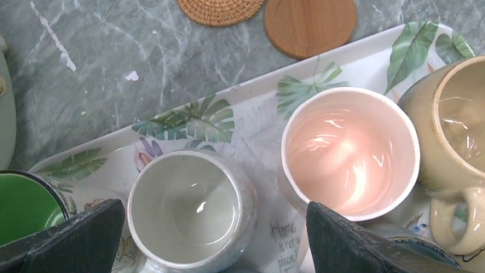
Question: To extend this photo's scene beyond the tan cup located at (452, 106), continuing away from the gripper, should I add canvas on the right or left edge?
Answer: right

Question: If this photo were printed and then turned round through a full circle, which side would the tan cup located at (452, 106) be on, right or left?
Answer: right

